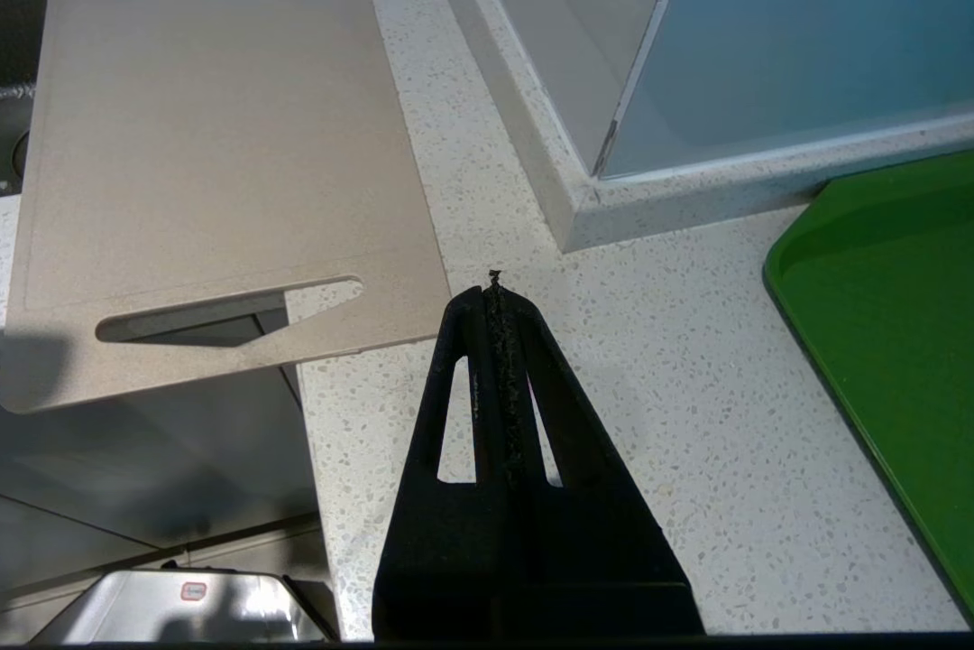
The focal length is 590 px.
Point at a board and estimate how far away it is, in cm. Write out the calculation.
Pixel: (215, 172)
Edges: (21, 206), (427, 206)
Span in the image = 427 - 21 = 406 px
Real span ≈ 26.6 cm
Depth = focal length × real span / span in the image = 590 × 26.6 / 406 = 38.7 cm
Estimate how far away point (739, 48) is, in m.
0.278
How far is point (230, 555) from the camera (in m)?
1.130
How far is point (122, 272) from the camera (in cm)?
35.7
